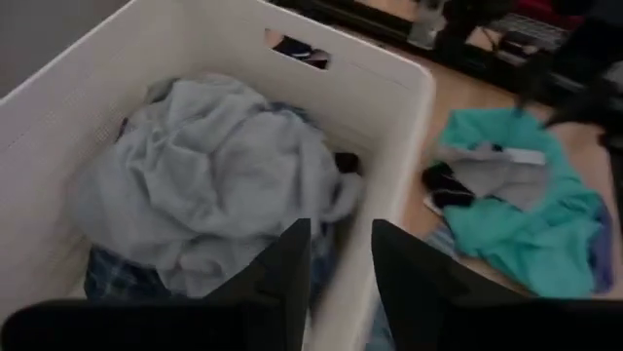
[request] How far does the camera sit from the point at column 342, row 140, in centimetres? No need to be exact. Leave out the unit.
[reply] 43
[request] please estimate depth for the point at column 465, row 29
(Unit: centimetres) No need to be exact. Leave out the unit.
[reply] 59
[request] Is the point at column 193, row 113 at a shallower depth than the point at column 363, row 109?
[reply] yes
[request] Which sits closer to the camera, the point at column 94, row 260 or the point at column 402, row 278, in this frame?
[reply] point at column 402, row 278
